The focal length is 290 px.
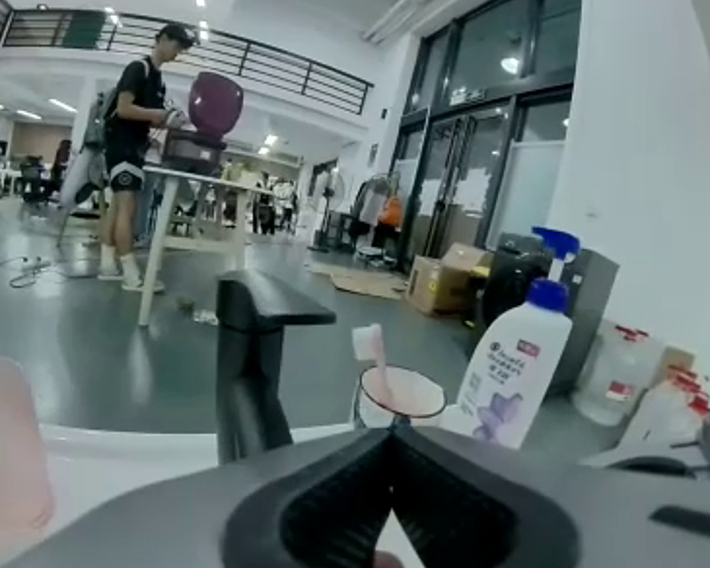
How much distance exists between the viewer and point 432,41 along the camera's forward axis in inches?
169.76

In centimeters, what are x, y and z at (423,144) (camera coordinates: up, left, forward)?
(213.9, -101.5, 413.8)

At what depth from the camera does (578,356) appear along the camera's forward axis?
54.81 inches

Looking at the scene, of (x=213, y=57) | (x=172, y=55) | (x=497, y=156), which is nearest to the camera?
(x=172, y=55)

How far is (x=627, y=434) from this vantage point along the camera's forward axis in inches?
39.30

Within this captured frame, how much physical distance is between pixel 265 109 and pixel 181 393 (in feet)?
17.723

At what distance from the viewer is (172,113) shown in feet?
4.501

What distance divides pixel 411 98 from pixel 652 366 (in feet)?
17.500

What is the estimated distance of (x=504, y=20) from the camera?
2.889m

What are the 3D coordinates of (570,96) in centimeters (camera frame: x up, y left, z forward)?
(189.2, -211.2, 215.5)

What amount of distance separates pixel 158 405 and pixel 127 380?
20.4cm

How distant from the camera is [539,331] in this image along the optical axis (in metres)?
0.223

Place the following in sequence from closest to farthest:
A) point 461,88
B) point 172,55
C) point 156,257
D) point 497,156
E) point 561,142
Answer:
point 156,257, point 172,55, point 561,142, point 497,156, point 461,88

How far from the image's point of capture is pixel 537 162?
8.266 feet

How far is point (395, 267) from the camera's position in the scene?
14.756 feet

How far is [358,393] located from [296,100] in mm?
5980

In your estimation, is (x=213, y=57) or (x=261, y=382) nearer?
(x=261, y=382)

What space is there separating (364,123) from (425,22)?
222.8 cm

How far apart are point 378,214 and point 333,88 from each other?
10.165 ft

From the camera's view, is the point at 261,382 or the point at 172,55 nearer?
the point at 261,382

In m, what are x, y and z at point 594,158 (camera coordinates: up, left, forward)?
(0.977, -1.823, 1.723)

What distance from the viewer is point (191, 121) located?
3.715 ft
